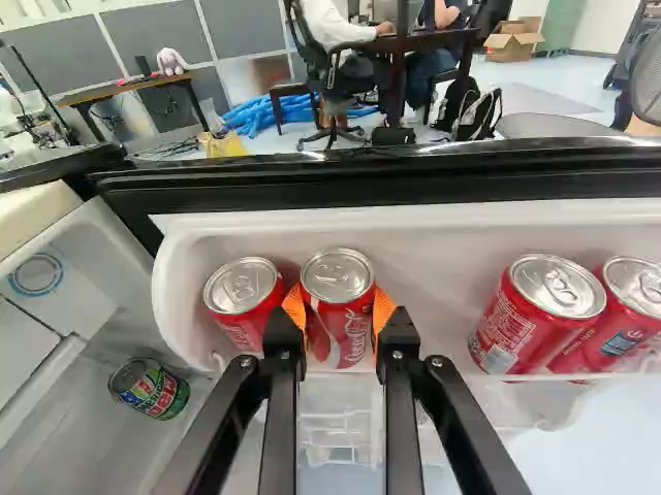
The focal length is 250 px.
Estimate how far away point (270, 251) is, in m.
0.193
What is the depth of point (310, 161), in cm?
15.6
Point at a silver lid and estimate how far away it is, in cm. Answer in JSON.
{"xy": [556, 284], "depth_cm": 15.9}
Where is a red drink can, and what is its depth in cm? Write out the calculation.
Location: (338, 275)
Edges: (310, 310), (372, 305)
Apparent size = √((372 - 310)² + (310 - 305)²) = 62 px
Physical size ≈ 4.3 cm
Distance = focal length · physical size / apparent size = 250 · 4.3 / 62 = 17.3 cm
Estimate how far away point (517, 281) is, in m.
0.165
